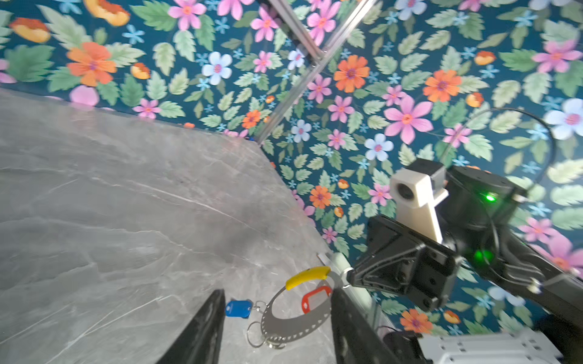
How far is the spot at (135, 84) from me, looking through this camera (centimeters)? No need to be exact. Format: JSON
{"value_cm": 47}
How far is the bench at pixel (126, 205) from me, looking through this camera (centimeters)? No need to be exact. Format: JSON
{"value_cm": 35}
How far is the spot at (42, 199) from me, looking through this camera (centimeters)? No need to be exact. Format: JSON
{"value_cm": 27}
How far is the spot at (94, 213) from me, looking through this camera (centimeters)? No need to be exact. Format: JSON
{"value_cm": 31}
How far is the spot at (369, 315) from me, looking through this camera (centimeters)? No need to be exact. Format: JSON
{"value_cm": 64}
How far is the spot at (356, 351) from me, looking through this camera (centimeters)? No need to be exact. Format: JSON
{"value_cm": 7}
